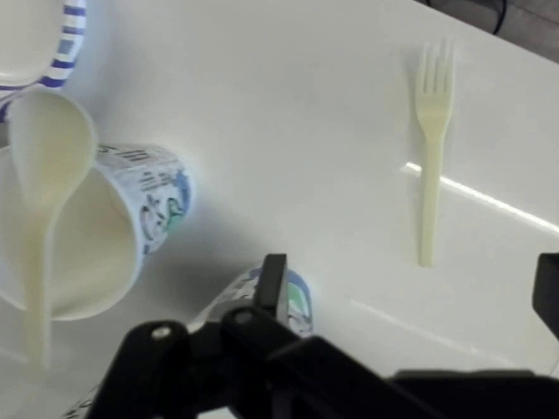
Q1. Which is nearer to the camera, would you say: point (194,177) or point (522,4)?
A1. Point (194,177).

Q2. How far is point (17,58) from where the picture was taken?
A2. Approximately 328 mm.

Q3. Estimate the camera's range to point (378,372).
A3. Approximately 347 mm.

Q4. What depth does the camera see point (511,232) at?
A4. Approximately 302 mm.

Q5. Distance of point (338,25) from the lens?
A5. Approximately 291 mm.

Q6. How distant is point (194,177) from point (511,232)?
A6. Approximately 224 mm.

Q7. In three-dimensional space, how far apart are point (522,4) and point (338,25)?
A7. Approximately 868 mm.

